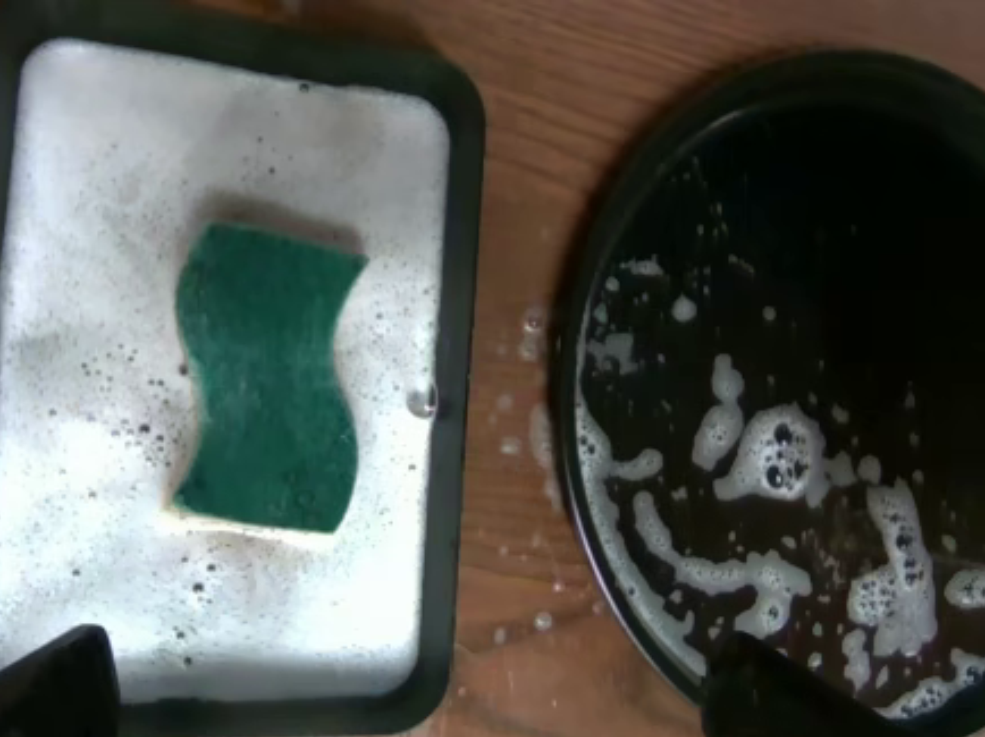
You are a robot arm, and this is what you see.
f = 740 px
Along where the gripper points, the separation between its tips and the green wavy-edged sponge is 19.1 centimeters.
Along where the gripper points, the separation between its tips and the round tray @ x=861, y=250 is 31.5 centimeters.
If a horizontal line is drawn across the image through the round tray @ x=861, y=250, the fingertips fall below it.
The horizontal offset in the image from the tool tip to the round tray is 23.9 centimeters right.
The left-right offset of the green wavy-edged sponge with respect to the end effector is 5.4 centimeters left.
